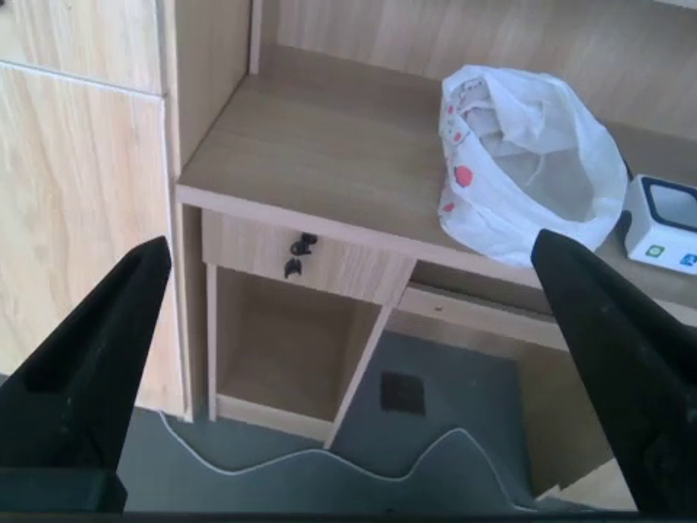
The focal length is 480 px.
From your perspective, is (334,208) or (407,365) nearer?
(334,208)

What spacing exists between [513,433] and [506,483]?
11.2 centimetres

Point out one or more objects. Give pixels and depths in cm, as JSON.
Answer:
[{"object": "bag", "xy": [523, 160], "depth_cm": 68.8}]

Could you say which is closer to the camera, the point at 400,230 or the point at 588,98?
the point at 400,230

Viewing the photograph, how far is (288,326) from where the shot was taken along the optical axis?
3.277 feet

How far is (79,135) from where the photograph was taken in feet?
1.554

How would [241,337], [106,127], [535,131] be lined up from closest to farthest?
[106,127] < [535,131] < [241,337]

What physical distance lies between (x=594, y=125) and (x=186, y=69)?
1.619ft

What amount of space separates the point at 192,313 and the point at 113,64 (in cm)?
37.3

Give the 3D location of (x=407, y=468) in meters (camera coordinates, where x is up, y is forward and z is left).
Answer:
(-0.414, 0.966, -0.113)

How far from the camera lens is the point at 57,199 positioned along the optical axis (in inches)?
20.99

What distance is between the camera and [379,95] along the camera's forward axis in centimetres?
73.5

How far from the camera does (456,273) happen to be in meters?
0.609

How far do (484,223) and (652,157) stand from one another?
0.432 metres

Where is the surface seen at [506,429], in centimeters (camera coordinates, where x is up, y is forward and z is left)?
(-36.6, 107.4, -33.7)

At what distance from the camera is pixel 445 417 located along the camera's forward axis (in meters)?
1.056

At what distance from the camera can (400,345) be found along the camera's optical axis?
45.28 inches

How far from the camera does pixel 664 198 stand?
60.8cm
